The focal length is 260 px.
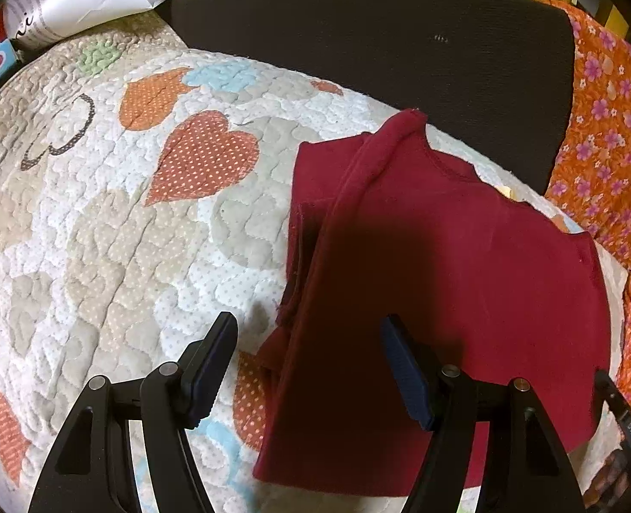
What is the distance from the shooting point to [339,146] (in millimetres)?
185

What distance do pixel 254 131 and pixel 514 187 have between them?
30.7 cm

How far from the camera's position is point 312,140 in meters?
0.206

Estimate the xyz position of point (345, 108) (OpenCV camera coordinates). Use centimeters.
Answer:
(3.1, -15.1, 23.8)

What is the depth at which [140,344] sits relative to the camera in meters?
0.130

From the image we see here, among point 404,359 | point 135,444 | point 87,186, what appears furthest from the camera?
point 87,186

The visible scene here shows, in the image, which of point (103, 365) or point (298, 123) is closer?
point (103, 365)

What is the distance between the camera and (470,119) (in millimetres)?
261

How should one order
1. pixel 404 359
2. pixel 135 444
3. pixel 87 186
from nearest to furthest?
pixel 404 359 < pixel 135 444 < pixel 87 186

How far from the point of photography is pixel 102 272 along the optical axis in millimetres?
136

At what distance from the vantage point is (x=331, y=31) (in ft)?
0.760

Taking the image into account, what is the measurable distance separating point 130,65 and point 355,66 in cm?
30.2

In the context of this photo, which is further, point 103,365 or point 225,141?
point 225,141

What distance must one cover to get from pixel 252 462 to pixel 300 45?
41.2 cm

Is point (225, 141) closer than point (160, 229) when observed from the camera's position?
No

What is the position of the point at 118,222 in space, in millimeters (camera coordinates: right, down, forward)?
(-143, -24, 151)

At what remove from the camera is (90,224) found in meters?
0.143

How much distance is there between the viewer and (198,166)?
7.05 inches

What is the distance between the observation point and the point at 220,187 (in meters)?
0.176

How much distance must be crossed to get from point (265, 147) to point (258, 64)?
172mm

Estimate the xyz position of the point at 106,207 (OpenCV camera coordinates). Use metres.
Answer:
(-0.158, -0.037, 0.151)

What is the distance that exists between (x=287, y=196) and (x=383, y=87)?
216 millimetres

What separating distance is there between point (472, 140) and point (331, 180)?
0.250 m
